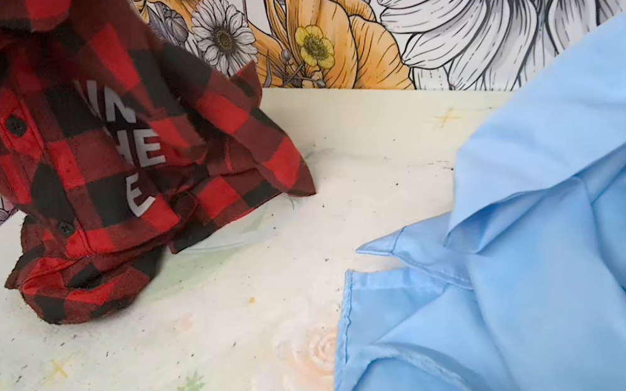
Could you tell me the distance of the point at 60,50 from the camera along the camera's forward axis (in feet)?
1.033

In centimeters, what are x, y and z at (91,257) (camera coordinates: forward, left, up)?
(36.2, 19.1, -5.1)

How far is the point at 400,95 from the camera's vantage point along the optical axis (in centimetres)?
51.1

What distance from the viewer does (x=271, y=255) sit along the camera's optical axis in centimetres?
38.0

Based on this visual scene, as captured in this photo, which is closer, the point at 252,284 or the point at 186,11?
the point at 252,284

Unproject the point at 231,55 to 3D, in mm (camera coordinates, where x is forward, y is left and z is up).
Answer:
(688, 131, 206)

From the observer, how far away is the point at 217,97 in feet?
1.167

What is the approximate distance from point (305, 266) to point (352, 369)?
0.106m

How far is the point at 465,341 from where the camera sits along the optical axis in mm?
255

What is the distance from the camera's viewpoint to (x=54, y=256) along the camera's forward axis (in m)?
0.368

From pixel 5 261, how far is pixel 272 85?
0.424 metres

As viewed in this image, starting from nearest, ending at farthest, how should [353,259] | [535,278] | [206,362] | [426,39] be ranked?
1. [535,278]
2. [206,362]
3. [353,259]
4. [426,39]

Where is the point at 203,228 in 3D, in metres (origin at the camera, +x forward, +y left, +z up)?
(0.430, 0.112, -0.033)

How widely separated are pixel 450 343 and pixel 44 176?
0.322 metres

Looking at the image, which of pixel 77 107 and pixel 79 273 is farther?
pixel 79 273

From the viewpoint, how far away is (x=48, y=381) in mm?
350

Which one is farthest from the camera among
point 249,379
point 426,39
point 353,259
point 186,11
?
point 186,11

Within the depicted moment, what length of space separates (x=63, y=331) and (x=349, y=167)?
1.024ft

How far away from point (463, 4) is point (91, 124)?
37.5cm

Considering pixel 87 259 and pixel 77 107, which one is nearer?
pixel 77 107

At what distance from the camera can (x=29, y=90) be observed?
0.315 meters

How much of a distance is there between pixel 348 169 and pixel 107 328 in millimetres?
268

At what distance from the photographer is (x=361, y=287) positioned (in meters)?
0.323
